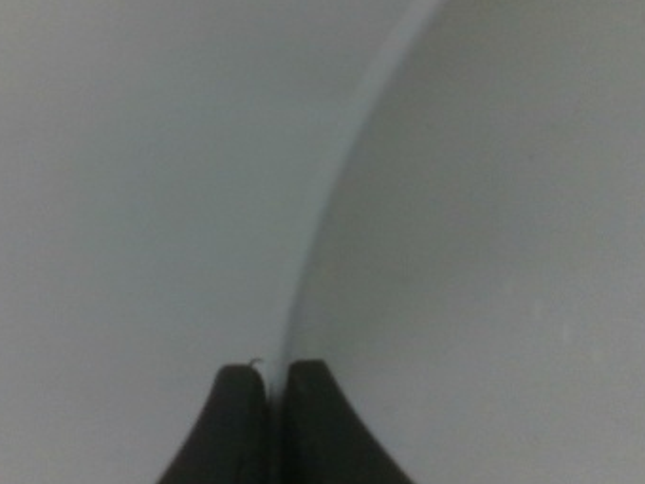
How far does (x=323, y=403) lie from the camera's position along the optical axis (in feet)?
0.340

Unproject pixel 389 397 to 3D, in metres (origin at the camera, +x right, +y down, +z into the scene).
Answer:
(0.011, 0.026, 0.147)

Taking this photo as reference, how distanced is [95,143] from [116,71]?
0.024 metres

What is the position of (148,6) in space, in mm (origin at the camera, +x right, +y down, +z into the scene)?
(-55, -75, 267)

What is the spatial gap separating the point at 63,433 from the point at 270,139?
0.113m

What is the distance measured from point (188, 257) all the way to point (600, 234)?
152mm

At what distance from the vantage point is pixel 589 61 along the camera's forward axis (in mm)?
146

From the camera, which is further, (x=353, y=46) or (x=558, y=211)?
(x=353, y=46)

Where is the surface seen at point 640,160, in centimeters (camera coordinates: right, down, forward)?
(5.4, -1.4, 15.3)

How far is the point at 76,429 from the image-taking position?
0.259 metres

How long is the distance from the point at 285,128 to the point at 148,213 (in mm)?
53

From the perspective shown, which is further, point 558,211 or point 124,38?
point 124,38

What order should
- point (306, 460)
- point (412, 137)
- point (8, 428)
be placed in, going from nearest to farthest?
point (306, 460)
point (412, 137)
point (8, 428)

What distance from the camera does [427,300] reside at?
0.481 feet

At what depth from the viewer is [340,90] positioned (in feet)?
0.939

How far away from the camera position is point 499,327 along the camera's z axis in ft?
0.496

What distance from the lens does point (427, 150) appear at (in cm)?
14.2

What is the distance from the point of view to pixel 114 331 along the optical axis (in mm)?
261

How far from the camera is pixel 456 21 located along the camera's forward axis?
13.9 centimetres

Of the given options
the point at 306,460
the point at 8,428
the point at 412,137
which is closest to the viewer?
the point at 306,460

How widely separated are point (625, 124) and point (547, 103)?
1.5 cm

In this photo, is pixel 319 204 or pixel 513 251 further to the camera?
pixel 319 204

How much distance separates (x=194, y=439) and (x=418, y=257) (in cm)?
6.2
